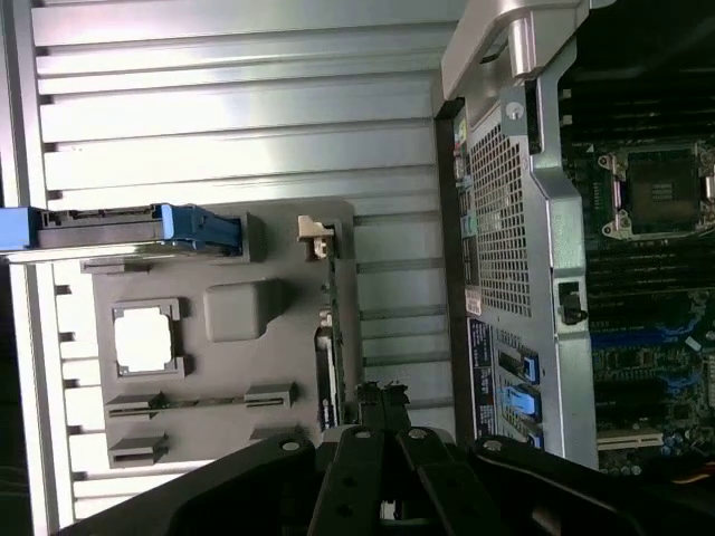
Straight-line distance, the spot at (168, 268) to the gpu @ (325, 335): 157 mm.
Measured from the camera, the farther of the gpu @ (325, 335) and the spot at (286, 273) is the spot at (286, 273).
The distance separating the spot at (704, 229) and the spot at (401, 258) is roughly 246 mm.
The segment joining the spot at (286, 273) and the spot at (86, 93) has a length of 228 mm.
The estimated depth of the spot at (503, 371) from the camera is 341 mm.
